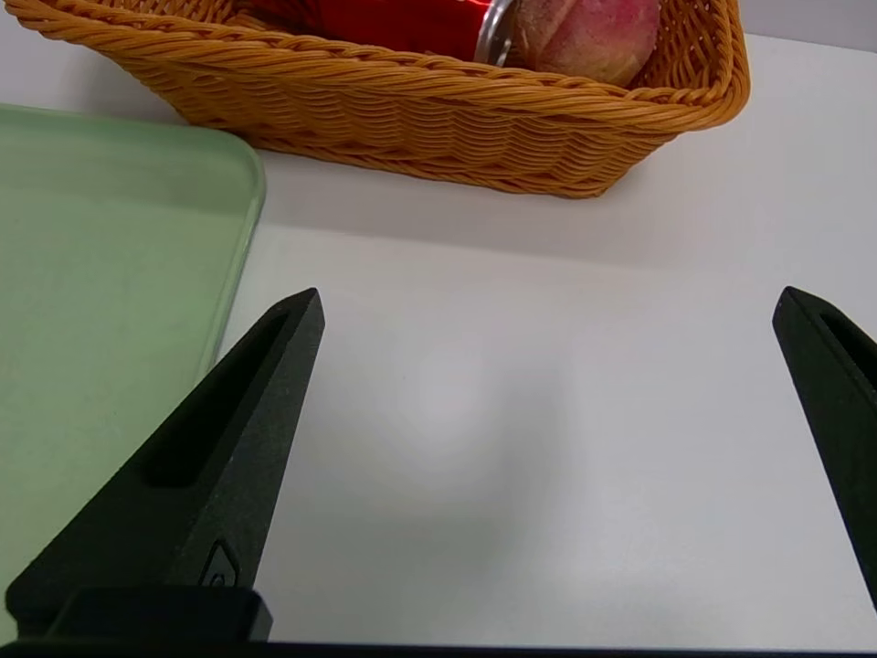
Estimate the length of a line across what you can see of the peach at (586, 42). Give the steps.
Physical size ≈ 6.9 cm
Edge pixels: (515, 42), (654, 42)
Apparent size = 654 - 515 = 139 px
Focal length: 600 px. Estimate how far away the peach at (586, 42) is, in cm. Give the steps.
Distance from the camera = focal length · physical size / apparent size = 600 · 6.9 / 139 = 29.8 cm
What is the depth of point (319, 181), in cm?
31.2
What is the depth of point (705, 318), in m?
0.30
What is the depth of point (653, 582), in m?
0.23
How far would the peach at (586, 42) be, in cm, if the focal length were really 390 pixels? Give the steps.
Distance from the camera = focal length · physical size / apparent size = 390 · 6.9 / 139 = 19.4 cm
